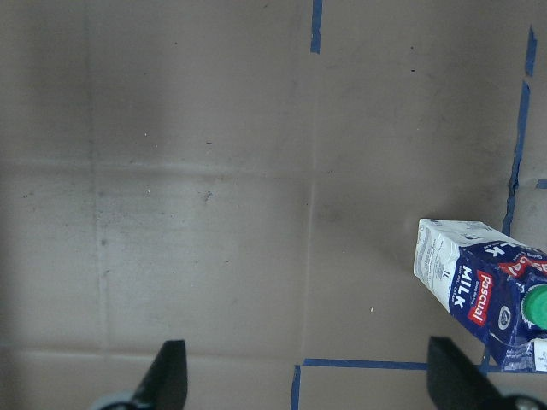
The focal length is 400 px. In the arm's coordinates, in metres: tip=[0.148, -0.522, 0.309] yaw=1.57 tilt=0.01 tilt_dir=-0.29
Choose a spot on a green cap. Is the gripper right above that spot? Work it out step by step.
Green cap: at (534, 303)
Going straight down, the gripper lands at: (288, 224)
Gap right in the image ≈ 0.172 m
Gap up in the image ≈ -0.031 m
Image right, in the arm's axes = (cos(yaw), sin(yaw)) = (cos(1.57), sin(1.57)) = (0.001, 1.000)
Image up, in the arm's axes = (-sin(yaw), cos(yaw)) = (-1.000, 0.001)
Move = gap right × image right + gap up × image up = 0.172 × (0.001, 1.000) + (-0.031) × (-1.000, 0.001) = (0.031, 0.172) m
Target = tip + move = (0.148, -0.522) + (0.031, 0.172) = (0.179, -0.350) m
Distance to move = √(0.031² + 0.172²) = 0.175 m
Lined up (within 0.02 m)? 0.175 ≥ 0.02, so no
